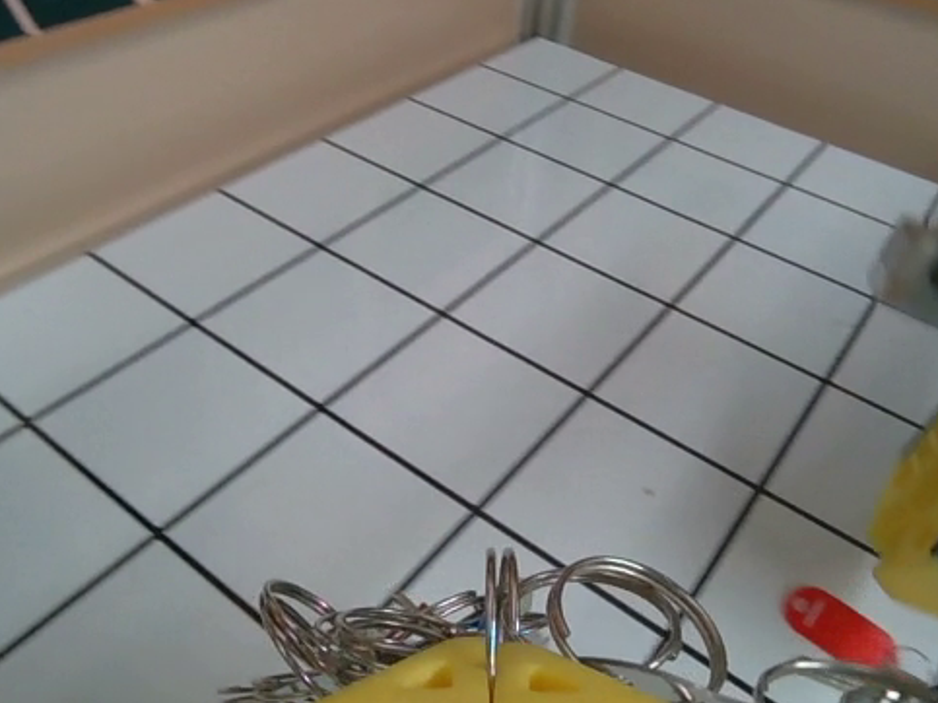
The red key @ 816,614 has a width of 0.02 m.
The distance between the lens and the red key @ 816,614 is 0.33 m.
